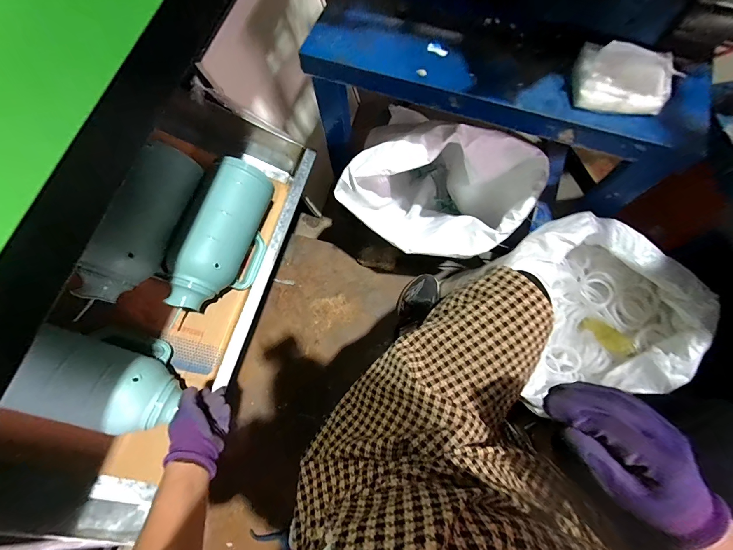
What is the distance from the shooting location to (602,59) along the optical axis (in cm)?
46.1

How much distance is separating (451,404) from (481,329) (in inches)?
4.24

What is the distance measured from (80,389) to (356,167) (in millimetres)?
697

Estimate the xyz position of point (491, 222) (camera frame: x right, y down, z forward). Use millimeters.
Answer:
(336, -141, 865)

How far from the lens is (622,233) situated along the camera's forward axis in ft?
2.00

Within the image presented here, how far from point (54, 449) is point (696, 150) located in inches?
48.67

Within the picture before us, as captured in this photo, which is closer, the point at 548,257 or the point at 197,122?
the point at 548,257

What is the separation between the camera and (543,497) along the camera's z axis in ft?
1.37

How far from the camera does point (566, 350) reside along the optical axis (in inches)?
24.74

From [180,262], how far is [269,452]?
0.56 metres

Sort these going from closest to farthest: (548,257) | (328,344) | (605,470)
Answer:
(605,470), (548,257), (328,344)

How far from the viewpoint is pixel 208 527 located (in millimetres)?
796

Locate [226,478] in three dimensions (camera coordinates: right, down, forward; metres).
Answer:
(-0.363, 0.529, 0.836)

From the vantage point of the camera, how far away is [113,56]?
332 mm

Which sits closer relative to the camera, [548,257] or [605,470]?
[605,470]

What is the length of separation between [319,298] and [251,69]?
2.058 feet

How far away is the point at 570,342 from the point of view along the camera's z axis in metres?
0.63

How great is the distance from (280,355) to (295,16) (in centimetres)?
96.8

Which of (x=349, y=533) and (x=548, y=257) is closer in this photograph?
(x=349, y=533)

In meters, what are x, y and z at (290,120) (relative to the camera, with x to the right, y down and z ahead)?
(-0.229, -0.469, 0.975)

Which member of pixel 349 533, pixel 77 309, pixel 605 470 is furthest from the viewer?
pixel 77 309

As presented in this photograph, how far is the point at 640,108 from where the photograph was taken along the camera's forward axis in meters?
0.48

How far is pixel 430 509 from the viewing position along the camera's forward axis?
23.8cm
